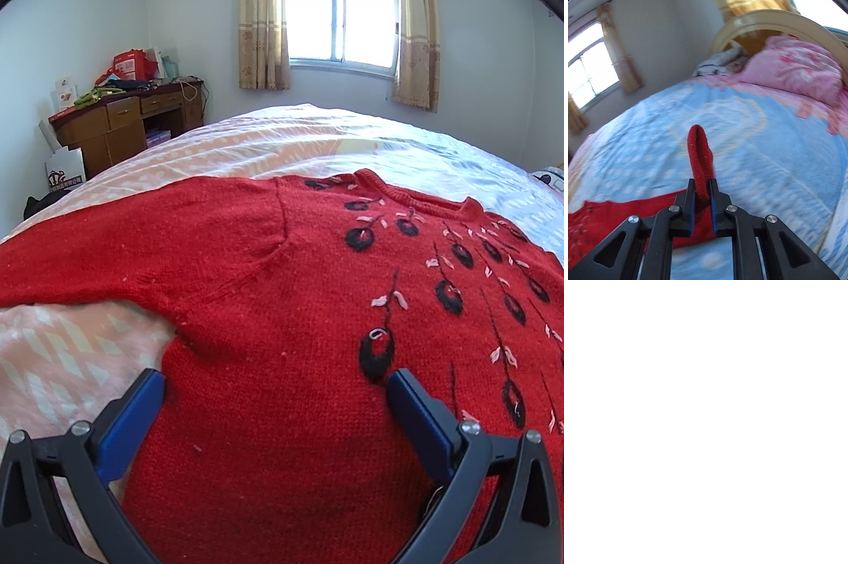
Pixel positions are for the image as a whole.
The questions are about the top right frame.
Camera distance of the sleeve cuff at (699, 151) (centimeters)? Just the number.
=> 15.4
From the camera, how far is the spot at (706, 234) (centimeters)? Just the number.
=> 16.3
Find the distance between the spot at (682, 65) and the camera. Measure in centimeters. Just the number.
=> 191.3
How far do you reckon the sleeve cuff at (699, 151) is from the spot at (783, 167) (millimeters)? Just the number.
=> 177
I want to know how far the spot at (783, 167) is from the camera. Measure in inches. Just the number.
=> 8.8
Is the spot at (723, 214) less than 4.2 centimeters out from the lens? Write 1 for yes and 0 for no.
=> 0
